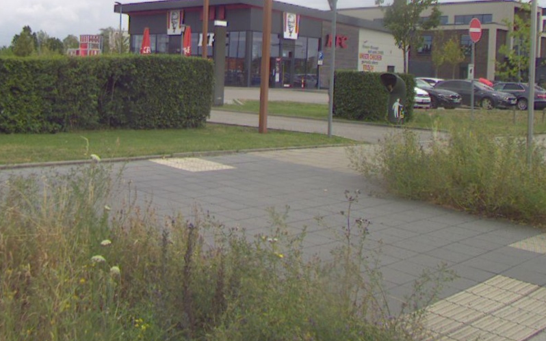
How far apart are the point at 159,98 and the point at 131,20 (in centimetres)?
4672

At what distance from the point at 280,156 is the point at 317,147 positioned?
1.55 metres

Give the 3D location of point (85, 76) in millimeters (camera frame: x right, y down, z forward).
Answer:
(-3550, -1706, 12553)

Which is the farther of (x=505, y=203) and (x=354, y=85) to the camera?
(x=354, y=85)

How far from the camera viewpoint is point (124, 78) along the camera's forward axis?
526 inches

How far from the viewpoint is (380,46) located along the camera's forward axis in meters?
63.3

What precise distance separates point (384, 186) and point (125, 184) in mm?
3179

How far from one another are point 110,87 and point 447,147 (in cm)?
791

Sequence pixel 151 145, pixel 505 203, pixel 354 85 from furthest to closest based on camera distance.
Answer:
pixel 354 85, pixel 151 145, pixel 505 203

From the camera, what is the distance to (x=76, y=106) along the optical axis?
12557 millimetres

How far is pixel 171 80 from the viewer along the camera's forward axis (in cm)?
1389

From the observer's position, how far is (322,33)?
5641cm

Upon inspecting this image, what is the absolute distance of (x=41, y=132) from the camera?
11.2 meters

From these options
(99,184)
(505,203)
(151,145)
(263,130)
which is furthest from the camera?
(263,130)

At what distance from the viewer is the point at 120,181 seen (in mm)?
7500

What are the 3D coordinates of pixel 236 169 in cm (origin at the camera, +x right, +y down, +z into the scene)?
(-50, -1, 912)

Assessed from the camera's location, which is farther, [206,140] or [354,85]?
[354,85]

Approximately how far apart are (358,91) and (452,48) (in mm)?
45766

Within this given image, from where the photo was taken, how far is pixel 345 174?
9579 millimetres

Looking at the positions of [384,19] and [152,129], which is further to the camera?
[384,19]

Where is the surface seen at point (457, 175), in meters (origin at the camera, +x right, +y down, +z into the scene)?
(2.08, 0.02, 8.59)

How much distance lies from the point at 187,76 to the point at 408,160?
6872 mm

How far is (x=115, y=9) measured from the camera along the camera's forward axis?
57025 millimetres
